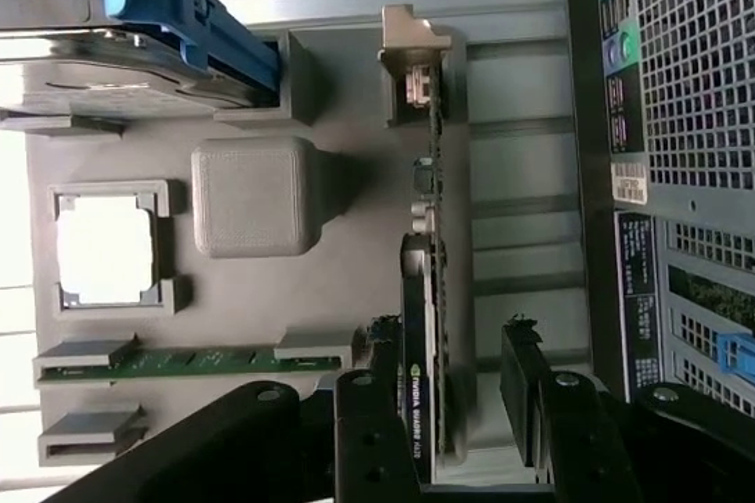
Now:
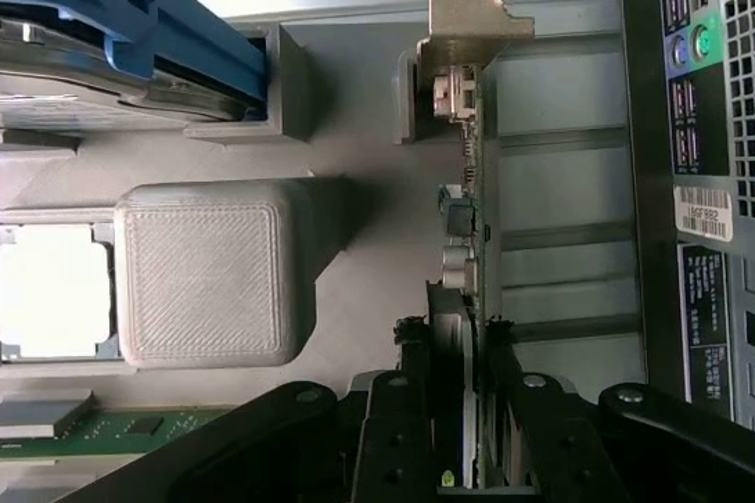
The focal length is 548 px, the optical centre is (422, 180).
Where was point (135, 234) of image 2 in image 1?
[206, 169]
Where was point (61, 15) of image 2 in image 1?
[162, 29]
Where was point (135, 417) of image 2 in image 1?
[171, 353]
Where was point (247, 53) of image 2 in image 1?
[265, 53]
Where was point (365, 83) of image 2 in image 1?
[358, 80]
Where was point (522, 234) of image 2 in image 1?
[489, 205]
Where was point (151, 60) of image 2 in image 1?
[206, 58]
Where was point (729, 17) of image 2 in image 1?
[641, 26]
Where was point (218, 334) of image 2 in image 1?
[256, 231]
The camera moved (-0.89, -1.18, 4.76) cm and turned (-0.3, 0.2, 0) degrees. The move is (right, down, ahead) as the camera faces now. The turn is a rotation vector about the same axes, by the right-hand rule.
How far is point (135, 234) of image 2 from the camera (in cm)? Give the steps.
In image 1: (206, 169)
Lens distortion: small
Without the rotation = (206, 169) rotated by (0.3, -0.2, 0) degrees = (204, 166)
Disparity in x = 204 − 135 = 69 px
Pixels from centre = 204 − 422 = -218 px
Depth = (focal length × move right − pixels from centre × move ahead) ÷ disparity = (548 × (-0.89) − (-218) × 4.76) ÷ 69 = (-487.72 − (-1037.68)) ÷ 69 = 549.96 ÷ 69 = 8.0 cm
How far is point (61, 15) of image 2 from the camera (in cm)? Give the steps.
In image 1: (162, 29)
Lens distortion: small
Without the rotation = (162, 29) rotated by (0.3, -0.2, 0) degrees = (159, 26)
Disparity in x = 159 − 61 = 98 px
Pixels from centre = 159 − 422 = -263 px
Depth = (focal length × move right − pixels from centre × move ahead) ÷ disparity = (548 × (-0.89) − (-263) × 4.76) ÷ 98 = (-487.72 − (-1251.88)) ÷ 98 = 764.16 ÷ 98 = 7.8 cm
